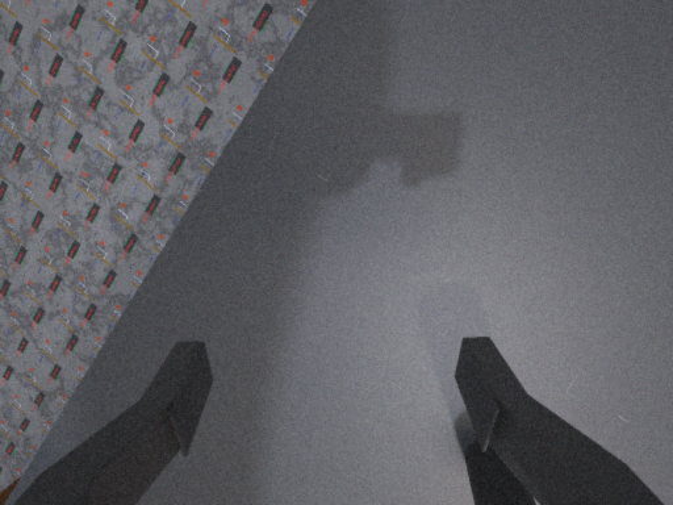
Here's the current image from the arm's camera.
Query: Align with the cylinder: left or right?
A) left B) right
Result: B
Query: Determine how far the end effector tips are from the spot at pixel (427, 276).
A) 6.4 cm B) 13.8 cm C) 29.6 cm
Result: B
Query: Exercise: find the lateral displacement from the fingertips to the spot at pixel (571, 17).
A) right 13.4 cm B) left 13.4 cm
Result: A
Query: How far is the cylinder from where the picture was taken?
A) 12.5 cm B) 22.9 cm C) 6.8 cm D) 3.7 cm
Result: B
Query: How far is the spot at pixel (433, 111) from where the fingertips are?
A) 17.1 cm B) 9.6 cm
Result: A
